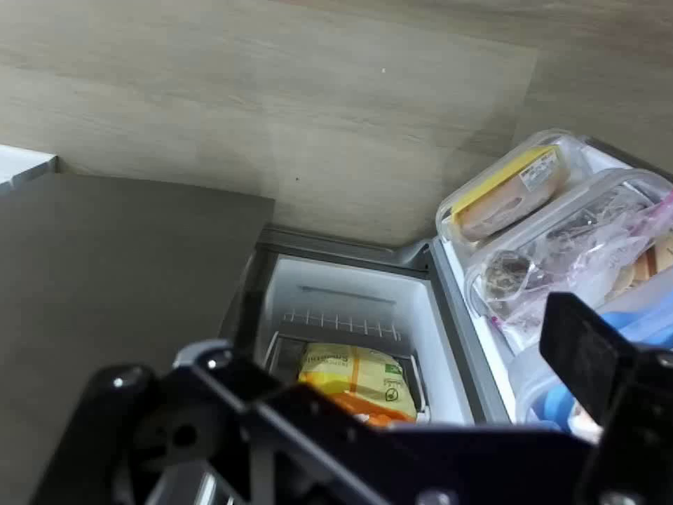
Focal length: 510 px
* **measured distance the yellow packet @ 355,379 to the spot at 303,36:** 624 mm
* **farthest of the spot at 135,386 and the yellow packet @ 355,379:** the yellow packet @ 355,379
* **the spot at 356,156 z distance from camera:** 1043 mm
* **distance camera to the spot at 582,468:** 88 mm
